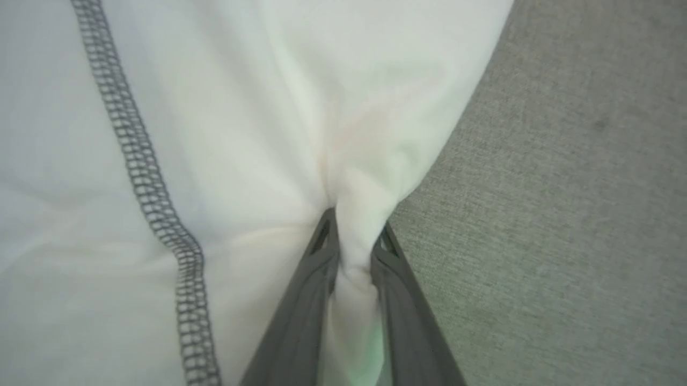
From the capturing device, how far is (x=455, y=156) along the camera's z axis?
98 mm

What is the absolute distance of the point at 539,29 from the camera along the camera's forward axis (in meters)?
0.10

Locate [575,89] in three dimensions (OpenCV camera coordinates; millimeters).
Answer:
(89, -39, 98)

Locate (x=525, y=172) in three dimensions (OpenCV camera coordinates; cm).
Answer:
(6.8, -0.7, 9.8)

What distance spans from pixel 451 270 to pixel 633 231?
0.240ft

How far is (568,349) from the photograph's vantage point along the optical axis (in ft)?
0.33

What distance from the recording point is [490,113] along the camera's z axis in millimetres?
98

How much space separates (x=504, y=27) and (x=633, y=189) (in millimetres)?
80

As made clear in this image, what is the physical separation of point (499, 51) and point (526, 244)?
0.241ft

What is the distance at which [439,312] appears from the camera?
0.10 metres

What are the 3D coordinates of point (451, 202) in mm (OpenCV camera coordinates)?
(40, 4, 98)

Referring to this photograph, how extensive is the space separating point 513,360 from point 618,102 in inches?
4.28

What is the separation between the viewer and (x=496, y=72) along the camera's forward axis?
9.8 cm

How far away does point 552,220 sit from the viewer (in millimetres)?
98

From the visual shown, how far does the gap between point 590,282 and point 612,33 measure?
0.10 metres

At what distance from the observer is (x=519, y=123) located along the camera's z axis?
98mm

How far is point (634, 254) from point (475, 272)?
0.209 ft

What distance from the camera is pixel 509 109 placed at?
0.10 meters
